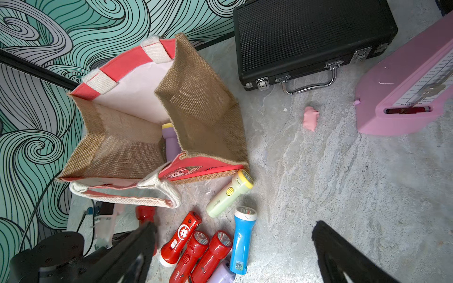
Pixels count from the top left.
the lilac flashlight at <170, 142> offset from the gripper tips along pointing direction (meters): 0.296
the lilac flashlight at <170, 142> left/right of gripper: left
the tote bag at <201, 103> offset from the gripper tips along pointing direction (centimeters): 21.4
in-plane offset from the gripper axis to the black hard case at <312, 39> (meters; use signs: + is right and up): +0.169, +0.115
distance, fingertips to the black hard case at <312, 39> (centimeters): 38.4
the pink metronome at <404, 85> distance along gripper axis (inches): 6.4
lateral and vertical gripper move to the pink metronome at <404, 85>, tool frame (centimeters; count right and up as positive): +23.3, +5.4
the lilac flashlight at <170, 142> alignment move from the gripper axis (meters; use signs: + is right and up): -0.154, -0.097
